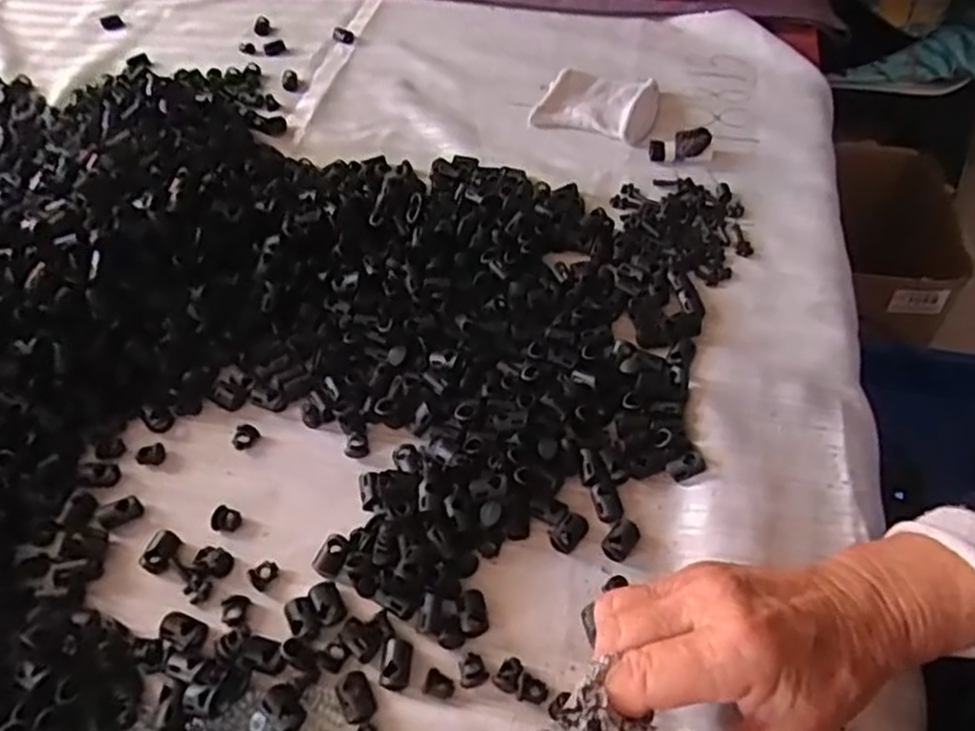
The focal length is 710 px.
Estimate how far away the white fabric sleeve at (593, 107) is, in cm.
56.1
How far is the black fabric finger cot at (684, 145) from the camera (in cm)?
52.5
